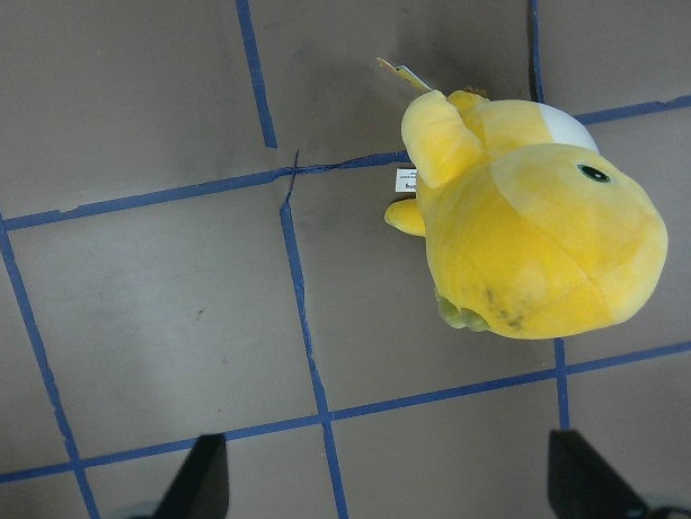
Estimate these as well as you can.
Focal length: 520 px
Relative to the camera, is point (x=152, y=388) nearer than point (x=587, y=254)?
no
Give the 3D distance separating point (x=683, y=59) and point (x=152, y=388). Measure in millimetres.
563
Please report the distance between the lens and point (x=401, y=110). Measure in millimetres.
450
How far does the camera sit from point (x=219, y=366) (millimetres)?
489
Give me the range from the camera to point (x=410, y=398). Measure in millimetres.
510
depth of point (x=683, y=59)
Measure in millimetres.
459
How far off is point (x=408, y=182) from whoever took this picture (millimetres)?
463
Length of the straight line joining point (x=587, y=254) and point (x=410, y=398) (millimetres)?
291
